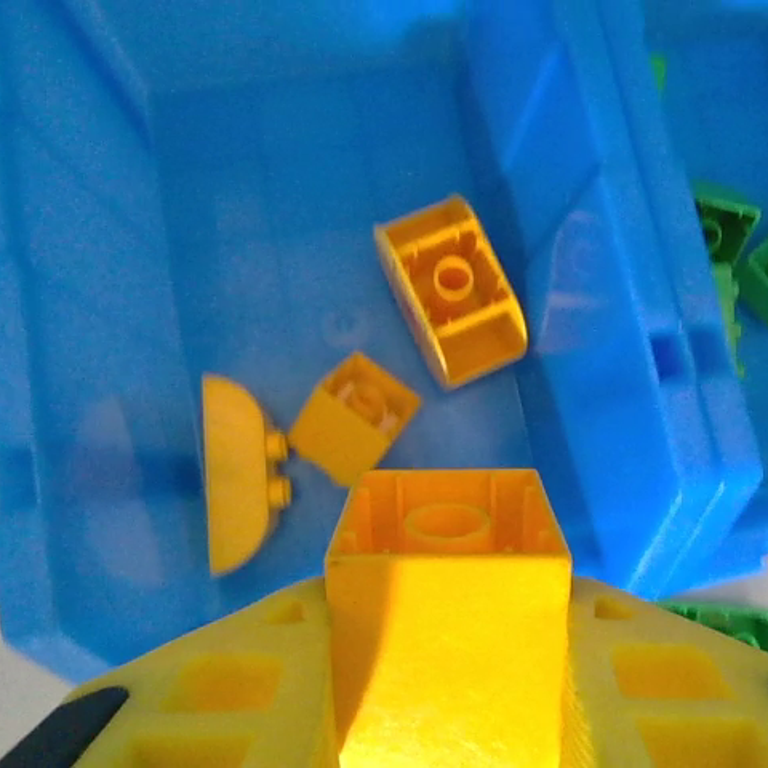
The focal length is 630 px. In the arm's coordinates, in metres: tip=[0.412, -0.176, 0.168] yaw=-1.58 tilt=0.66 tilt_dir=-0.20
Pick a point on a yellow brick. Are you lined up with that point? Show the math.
Yellow brick: pixel (448, 536)
Where the gripper would land if lowered vertically: (451, 617)
Offset right in the image: about -0.001 m
Offset up in the image: about 0.011 m
Image right, in the arm's axes = (cos(yaw), sin(yaw)) = (cos(-1.58), sin(-1.58)) = (-0.009, -1.000)
Image up, in the arm's axes = (-sin(yaw), cos(yaw)) = (1.000, -0.009)
Move = offset right * image right + offset up * image up = -0.001 * (-0.009, -1.000) + 0.011 * (1.000, -0.009) = (0.011, 0.001) m
Goal = tip + move = (0.412, -0.176) + (0.011, 0.001) = (0.423, -0.175) m
Length of the move = sqrt(0.011^2 + 0.001^2) = 0.011 m
Lined up (within 0.02 m)? 0.011 < 0.02, so yes
